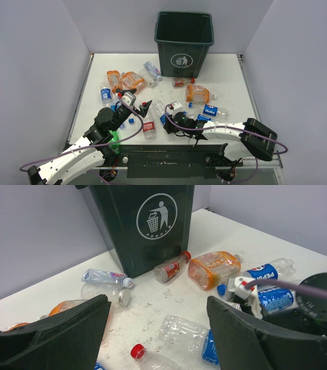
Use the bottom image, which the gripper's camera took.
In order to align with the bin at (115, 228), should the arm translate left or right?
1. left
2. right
1. left
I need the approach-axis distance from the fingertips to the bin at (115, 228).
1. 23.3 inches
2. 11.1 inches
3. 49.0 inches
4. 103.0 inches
2. 11.1 inches
